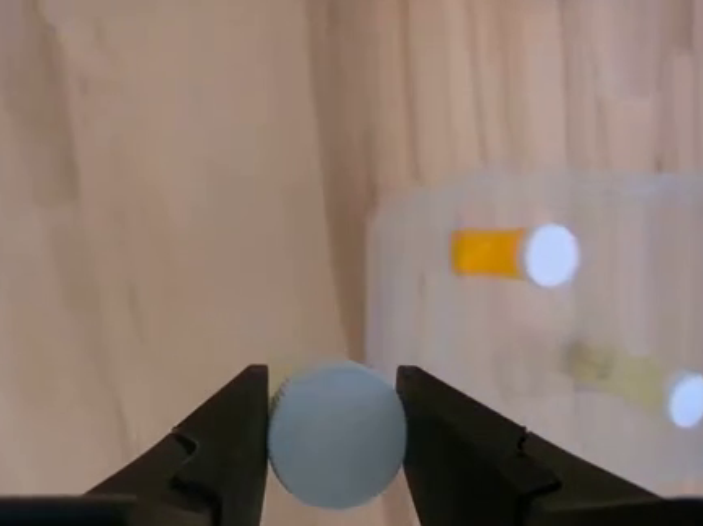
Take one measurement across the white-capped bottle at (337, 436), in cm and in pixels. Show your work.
Actual size: about 2.6 cm
Opposite edges: (337, 362), (337, 508)
Size in pixels = 508 - 362 = 146 px
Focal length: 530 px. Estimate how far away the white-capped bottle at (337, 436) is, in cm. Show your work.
Distance = focal length * actual size / size in pixels = 530 * 2.6 / 146 = 9.4 cm
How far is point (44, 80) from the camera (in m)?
0.217
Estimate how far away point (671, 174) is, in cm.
31.2
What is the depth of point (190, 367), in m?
0.249
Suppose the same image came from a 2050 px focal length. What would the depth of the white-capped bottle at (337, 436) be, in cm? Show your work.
Distance = focal length * actual size / size in pixels = 2050 * 2.6 / 146 = 36.5 cm
